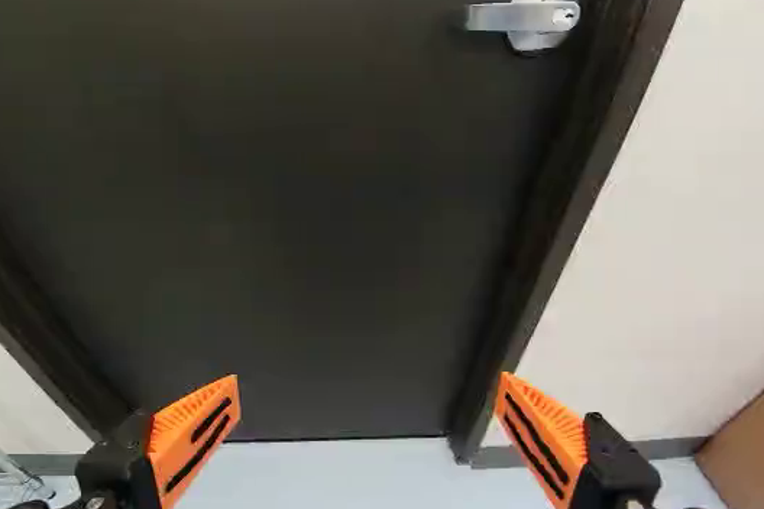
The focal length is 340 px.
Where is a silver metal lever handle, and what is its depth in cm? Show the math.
Location: (518, 16)
Opposite edges: (466, 16), (579, 16)
Size in pixels = 579 - 466 = 113 px
Real size: about 11.8 cm
Distance = focal length * real size / size in pixels = 340 * 11.8 / 113 = 35.5 cm
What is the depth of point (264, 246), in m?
0.61
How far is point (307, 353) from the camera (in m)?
0.80
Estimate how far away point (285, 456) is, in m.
1.01
